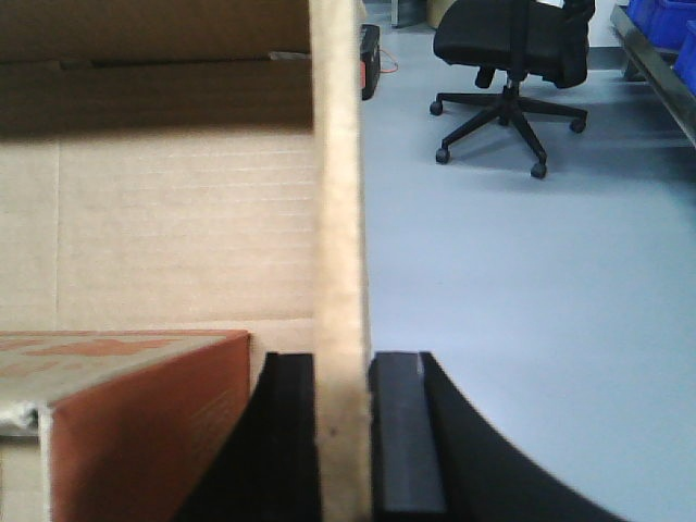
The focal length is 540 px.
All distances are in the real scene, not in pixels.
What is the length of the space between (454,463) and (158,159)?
244 mm

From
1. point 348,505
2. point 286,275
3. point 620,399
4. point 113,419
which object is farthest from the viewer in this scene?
point 620,399

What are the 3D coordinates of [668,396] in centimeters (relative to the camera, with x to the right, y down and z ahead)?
(61.8, 29.4, 104.5)

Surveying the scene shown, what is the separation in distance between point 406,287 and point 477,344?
0.713 feet

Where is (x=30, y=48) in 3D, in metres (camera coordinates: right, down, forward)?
(-0.154, -0.096, 0.266)

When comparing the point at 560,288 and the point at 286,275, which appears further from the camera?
the point at 560,288

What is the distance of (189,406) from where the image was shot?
0.662 feet

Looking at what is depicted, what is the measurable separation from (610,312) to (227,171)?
3.415 ft

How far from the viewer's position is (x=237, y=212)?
271 mm

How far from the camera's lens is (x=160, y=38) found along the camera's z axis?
9.77 inches

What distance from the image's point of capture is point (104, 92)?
289 mm

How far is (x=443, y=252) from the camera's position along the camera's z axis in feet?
4.16

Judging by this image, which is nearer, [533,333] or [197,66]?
[197,66]

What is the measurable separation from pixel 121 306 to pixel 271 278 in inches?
3.00

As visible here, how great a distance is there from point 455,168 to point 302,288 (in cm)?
135.7

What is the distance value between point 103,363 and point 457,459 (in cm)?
13.9

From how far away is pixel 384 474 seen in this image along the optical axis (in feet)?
0.26

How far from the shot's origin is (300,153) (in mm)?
274

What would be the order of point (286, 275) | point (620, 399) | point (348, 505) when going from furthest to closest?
point (620, 399), point (286, 275), point (348, 505)

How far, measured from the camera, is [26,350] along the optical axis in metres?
0.22

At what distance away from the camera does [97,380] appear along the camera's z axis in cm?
14.7

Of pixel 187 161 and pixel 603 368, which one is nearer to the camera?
pixel 187 161

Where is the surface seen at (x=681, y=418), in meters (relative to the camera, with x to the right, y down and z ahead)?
(0.644, 0.336, 1.045)
